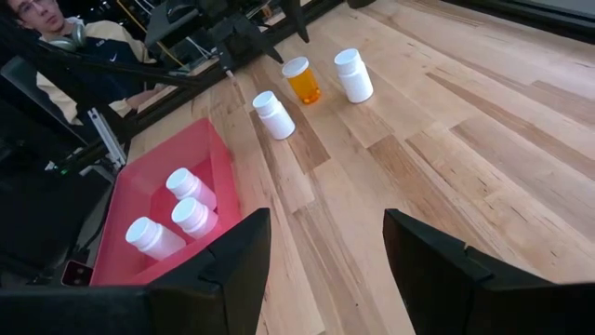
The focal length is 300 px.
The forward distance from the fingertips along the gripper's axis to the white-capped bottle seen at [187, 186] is two hundred seventy-six millimetres.
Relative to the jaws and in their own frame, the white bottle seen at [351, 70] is fifty-nine millimetres right, thirty-five millimetres up and three hundred forty-five millimetres forward.
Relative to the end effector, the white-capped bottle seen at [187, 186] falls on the left.
